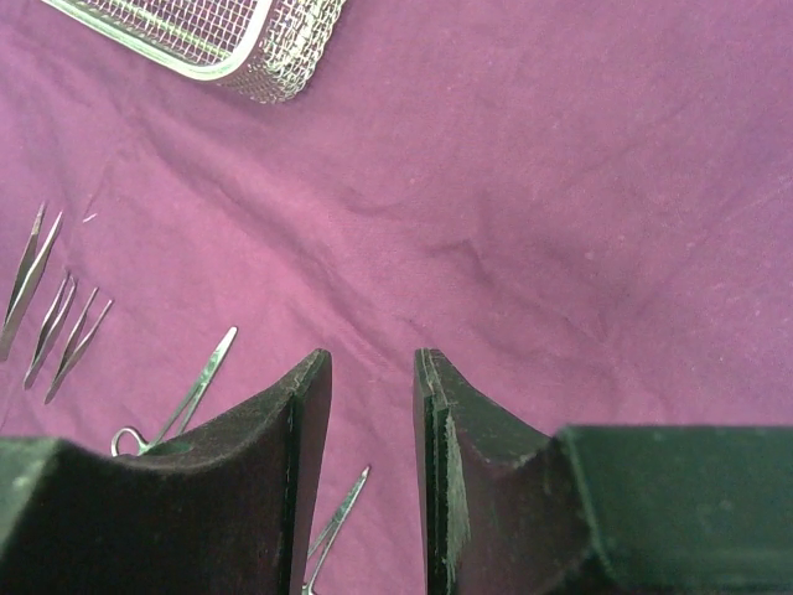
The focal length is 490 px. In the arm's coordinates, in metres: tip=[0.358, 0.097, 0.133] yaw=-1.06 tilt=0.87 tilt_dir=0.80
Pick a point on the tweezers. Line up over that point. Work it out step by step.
Tweezers: at (34, 263)
Going straight down, the gripper lands at: (445, 323)
Error right in the picture ≈ -0.297 m
Error up in the picture ≈ 0.033 m
Picture right, in the arm's axes = (cos(yaw), sin(yaw)) = (cos(-1.06), sin(-1.06)) = (0.489, -0.872)
Picture up, in the arm's axes = (-sin(yaw), cos(yaw)) = (0.872, 0.489)
Move = error right * picture right + error up * picture up = -0.297 * (0.489, -0.872) + 0.033 * (0.872, 0.489) = (-0.116, 0.275) m
New position = tip + move = (0.358, 0.097) + (-0.116, 0.275) = (0.242, 0.372) m
Length of the move = sqrt((-0.116)^2 + 0.275^2) = 0.298 m
Lined up before the move (within 0.02 m)? 0.298 >= 0.02, so no
